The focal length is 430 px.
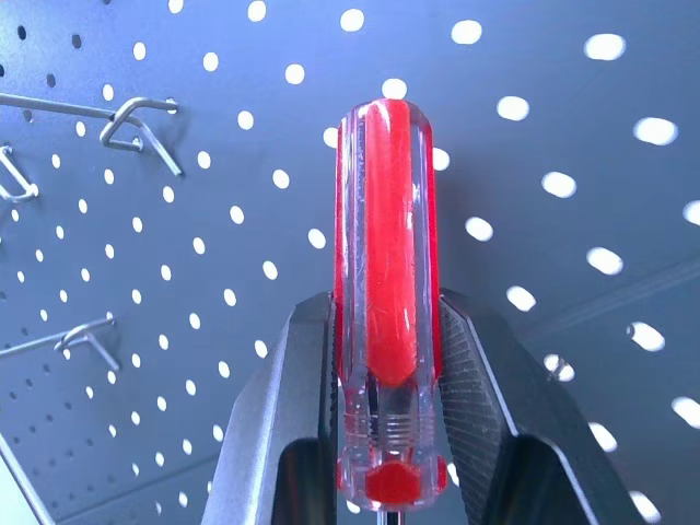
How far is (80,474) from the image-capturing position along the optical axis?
0.24 meters

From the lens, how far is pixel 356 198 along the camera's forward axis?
90 millimetres

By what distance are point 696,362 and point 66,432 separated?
0.944 ft

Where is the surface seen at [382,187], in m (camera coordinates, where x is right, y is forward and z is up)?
(0.007, 0.087, 0.016)

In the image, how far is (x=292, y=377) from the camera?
68mm

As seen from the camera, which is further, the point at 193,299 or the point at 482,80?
the point at 193,299

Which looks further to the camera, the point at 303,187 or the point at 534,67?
the point at 303,187

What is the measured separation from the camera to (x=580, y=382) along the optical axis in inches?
4.74

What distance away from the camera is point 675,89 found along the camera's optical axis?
0.10m

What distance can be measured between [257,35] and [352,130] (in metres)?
0.07

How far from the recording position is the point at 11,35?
196mm

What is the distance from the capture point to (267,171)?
149 mm

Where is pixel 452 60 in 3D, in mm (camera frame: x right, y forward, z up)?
(29, 120, 57)

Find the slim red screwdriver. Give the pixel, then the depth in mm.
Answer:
(383, 273), 85 mm

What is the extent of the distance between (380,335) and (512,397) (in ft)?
0.09

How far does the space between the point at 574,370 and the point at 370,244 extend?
7.6 cm

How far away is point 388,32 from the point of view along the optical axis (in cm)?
12.5

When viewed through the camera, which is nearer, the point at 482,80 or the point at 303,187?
the point at 482,80
